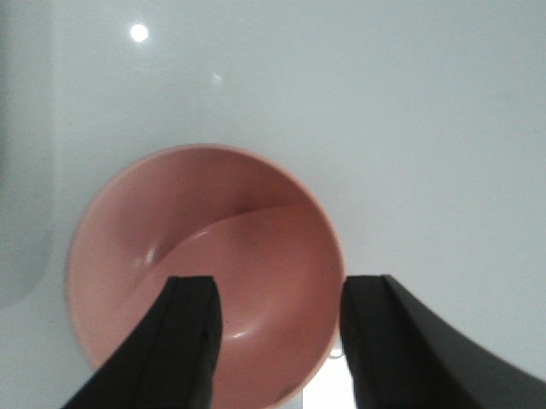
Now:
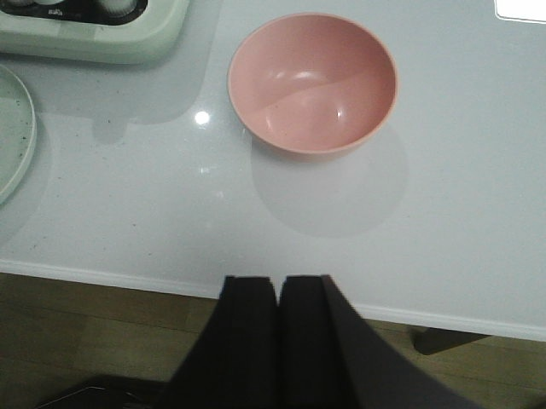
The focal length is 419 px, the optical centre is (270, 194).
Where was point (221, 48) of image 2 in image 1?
[57, 164]
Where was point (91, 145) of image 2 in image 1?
out of view
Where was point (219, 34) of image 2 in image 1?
[50, 137]
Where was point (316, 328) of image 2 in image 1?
on the gripper
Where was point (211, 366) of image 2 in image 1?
on the gripper
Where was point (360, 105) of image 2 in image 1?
[285, 269]
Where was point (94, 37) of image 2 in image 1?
out of view
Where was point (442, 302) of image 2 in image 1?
out of view
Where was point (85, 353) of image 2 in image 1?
hidden
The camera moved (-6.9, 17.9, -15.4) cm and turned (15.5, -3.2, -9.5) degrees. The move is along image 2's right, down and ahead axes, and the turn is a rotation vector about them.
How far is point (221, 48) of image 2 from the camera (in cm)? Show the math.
In image 1: (57, 164)
Lens distortion: small
With the camera's turn undone = (57, 164) rotated by (-15.5, 3.2, 9.5) degrees = (83, 245)
Shift in y = 245 - 48 = 197 px
Pixels from centre = 245 - 194 = 51 px
Depth = (focal length · move down - pixels from centre · move ahead) / shift = (419 · 17.9 - 51 · (-15.4)) / 197 = (7500.1 - (-785.4)) / 197 = 8285.5 / 197 = 42.1 cm
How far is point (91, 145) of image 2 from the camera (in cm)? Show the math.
In image 1: out of view, so can't triangulate
Depth by eye ≈ 38.1 cm
